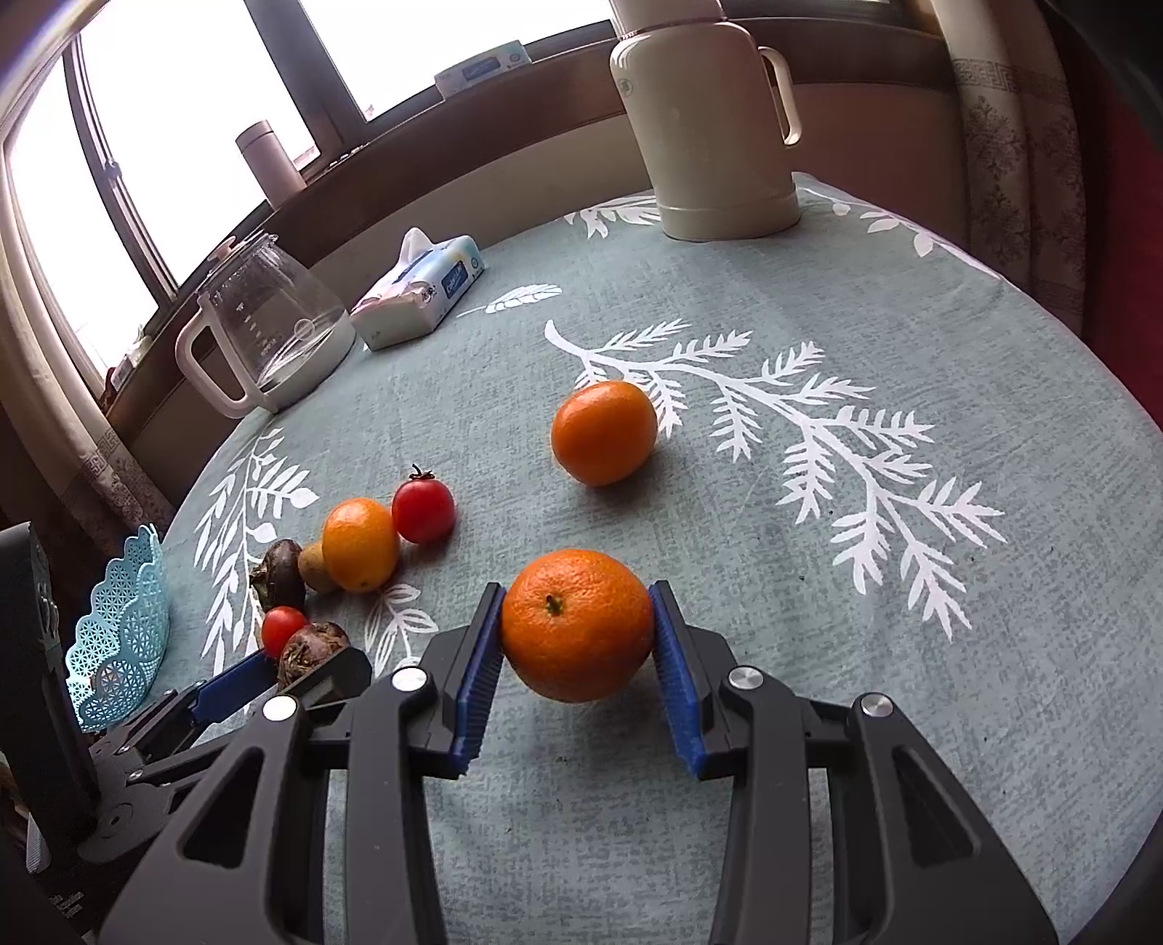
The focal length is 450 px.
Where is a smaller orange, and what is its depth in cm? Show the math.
Location: (603, 435)
Edge pixels: (554, 452), (655, 413)
Apparent size = √((655 − 554)² + (452 − 413)²) = 108 px
Actual size ≈ 4.1 cm
Distance from the camera = focal length × actual size ÷ apparent size = 450 × 4.1 ÷ 108 = 17.1 cm
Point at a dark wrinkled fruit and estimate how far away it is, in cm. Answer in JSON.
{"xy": [276, 578], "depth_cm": 18.2}
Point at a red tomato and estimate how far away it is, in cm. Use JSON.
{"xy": [421, 503], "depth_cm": 18.5}
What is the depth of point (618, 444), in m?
0.162
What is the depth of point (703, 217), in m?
0.295
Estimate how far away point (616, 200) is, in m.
0.437
